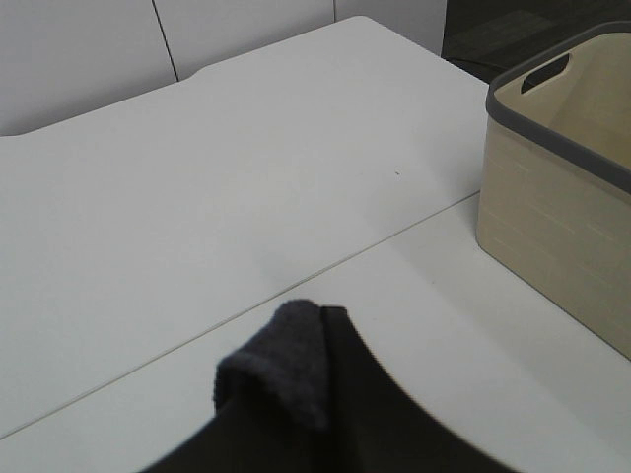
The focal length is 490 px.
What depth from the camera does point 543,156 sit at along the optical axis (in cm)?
44.8

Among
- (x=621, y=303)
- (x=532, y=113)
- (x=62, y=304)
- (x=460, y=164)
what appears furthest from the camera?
(x=460, y=164)

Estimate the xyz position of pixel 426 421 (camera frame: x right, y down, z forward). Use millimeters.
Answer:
(17, 30, 72)

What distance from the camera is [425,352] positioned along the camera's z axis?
517mm

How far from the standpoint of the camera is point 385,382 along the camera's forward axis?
0.084 m

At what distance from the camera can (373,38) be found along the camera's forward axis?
1041 mm

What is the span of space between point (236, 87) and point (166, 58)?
6.52 inches

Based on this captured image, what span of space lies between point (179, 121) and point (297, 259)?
16.09 inches

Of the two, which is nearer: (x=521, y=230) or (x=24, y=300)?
(x=521, y=230)

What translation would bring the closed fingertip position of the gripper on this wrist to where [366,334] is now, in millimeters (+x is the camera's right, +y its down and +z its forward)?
(58, 100, 417)

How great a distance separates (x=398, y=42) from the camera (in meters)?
1.018

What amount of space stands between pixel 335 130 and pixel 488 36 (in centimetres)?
197.9

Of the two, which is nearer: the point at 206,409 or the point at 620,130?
the point at 206,409

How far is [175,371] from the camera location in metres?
0.529

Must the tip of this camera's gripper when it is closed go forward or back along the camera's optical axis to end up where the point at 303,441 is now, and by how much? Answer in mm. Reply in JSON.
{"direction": "back", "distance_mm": 54}

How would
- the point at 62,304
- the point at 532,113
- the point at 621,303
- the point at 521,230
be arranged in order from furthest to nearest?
1. the point at 62,304
2. the point at 532,113
3. the point at 521,230
4. the point at 621,303

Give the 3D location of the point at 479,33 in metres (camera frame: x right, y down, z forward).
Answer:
(0.841, -0.918, 2.483)

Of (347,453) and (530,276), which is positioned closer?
(347,453)

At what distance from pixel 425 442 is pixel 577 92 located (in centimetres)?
64.2

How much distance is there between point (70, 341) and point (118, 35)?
59.8 cm

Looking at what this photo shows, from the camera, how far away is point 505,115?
459mm

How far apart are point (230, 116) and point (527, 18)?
2.249 m

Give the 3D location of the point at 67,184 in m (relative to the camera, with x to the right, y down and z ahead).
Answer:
(-0.392, -0.049, 0.782)

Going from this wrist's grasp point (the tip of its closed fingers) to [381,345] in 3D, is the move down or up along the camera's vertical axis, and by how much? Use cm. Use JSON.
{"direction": "down", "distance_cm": 10.9}

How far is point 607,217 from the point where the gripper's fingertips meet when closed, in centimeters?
39.5

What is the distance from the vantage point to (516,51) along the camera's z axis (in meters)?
2.314

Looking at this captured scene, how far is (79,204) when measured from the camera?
744mm
